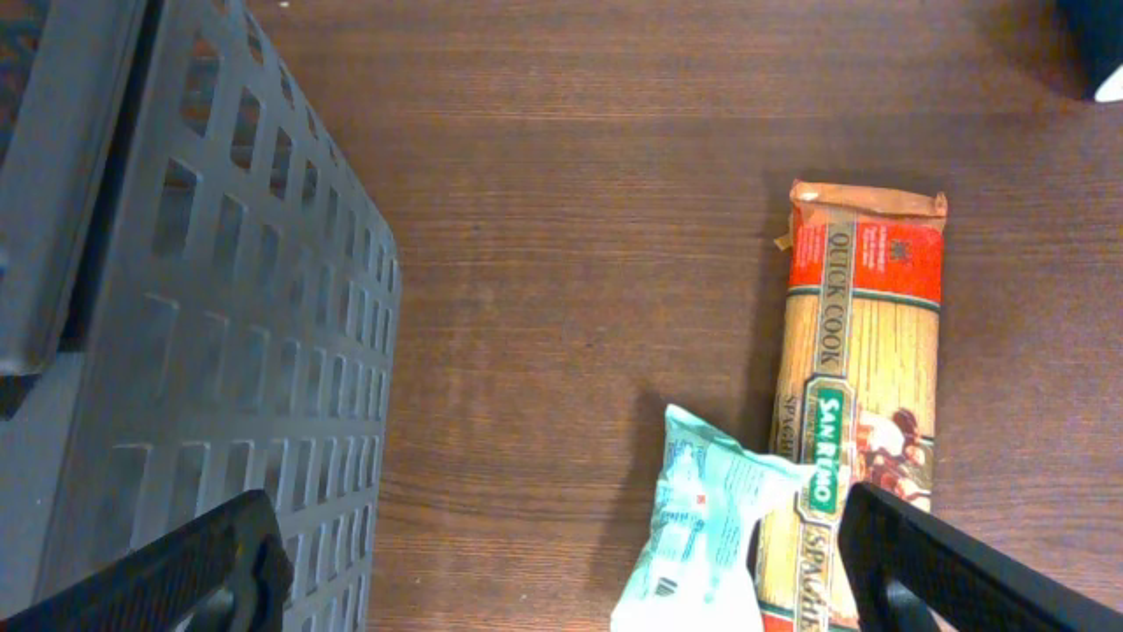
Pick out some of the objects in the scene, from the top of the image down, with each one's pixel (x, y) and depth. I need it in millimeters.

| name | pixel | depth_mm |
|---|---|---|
| gray plastic basket | [65, 64] | 122 |
| gray plastic basket | [243, 332] | 181 |
| spaghetti pasta package | [855, 402] | 313 |
| white plastic bag | [713, 492] | 311 |

